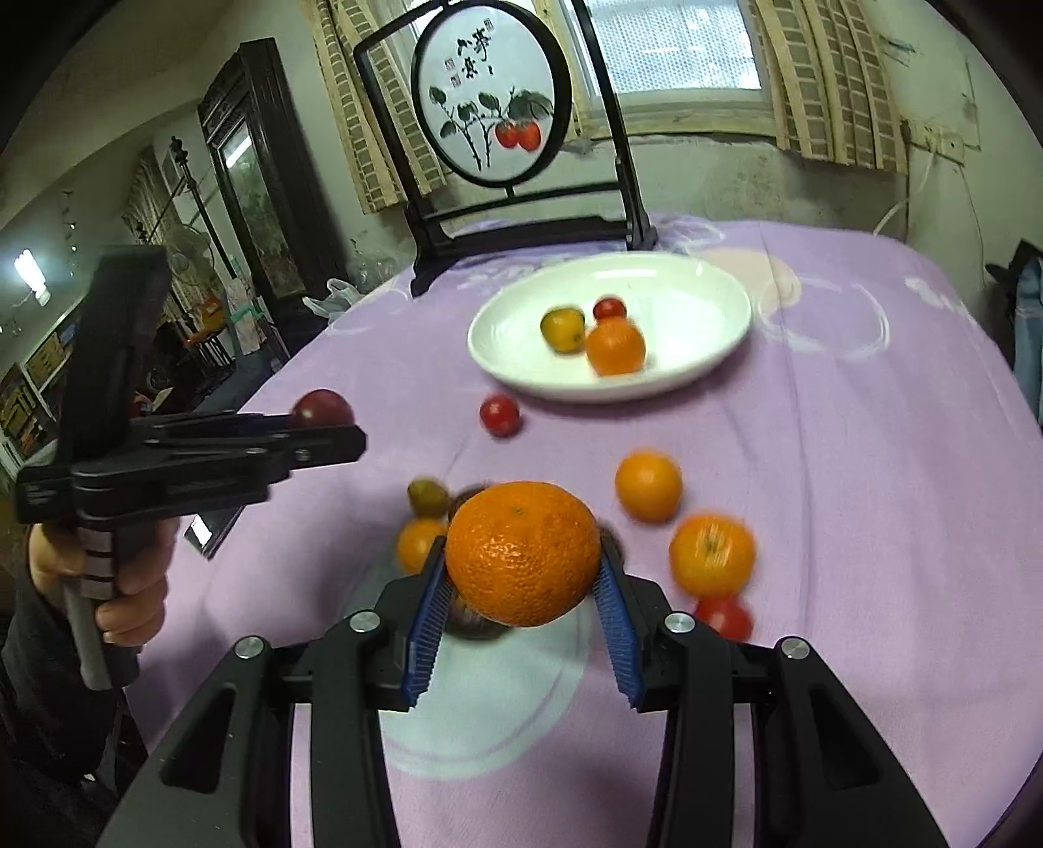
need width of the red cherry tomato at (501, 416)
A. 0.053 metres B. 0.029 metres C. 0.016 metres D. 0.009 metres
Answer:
B
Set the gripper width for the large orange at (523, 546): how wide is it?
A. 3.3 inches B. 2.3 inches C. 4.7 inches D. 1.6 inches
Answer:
D
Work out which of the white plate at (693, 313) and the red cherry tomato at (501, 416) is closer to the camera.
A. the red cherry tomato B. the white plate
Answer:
A
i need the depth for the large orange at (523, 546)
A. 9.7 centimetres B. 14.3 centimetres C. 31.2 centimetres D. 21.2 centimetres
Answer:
A
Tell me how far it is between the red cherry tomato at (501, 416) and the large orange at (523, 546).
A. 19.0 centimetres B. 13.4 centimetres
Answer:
A
